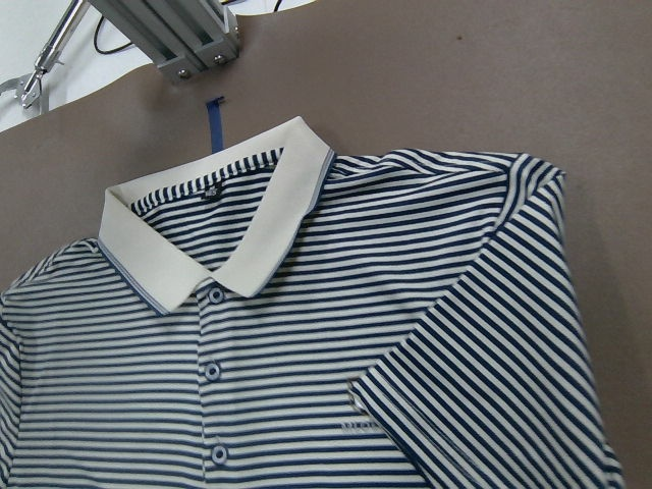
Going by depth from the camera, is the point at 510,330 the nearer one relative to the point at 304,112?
Yep
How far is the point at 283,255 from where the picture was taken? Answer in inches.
Approx. 12 inches
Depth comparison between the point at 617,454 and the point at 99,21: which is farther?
The point at 99,21
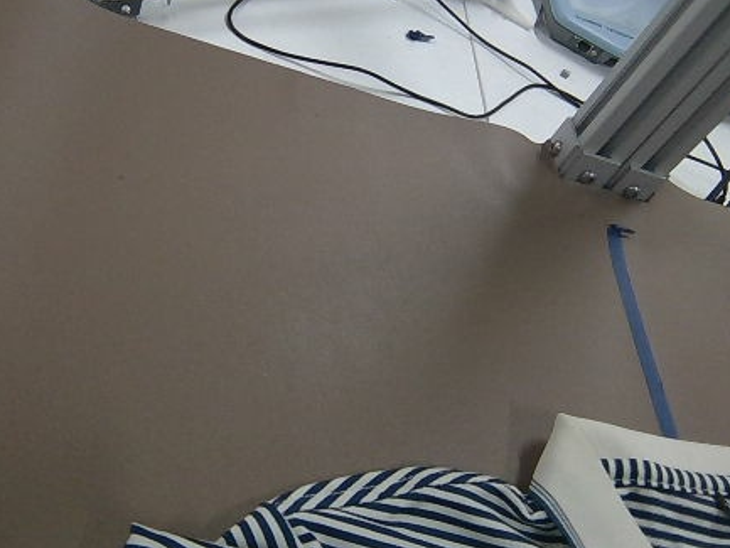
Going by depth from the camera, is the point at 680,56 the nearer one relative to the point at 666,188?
Yep
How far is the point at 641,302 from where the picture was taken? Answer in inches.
Approx. 17 inches
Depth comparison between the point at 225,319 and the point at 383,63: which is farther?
The point at 383,63
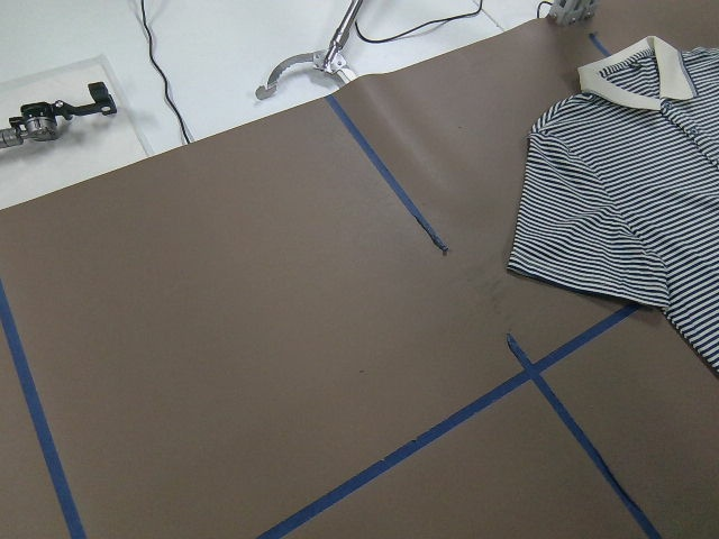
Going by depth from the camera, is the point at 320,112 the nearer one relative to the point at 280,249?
Nope
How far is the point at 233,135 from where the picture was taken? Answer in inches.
Approx. 24 inches
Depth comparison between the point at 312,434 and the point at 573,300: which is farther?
The point at 573,300
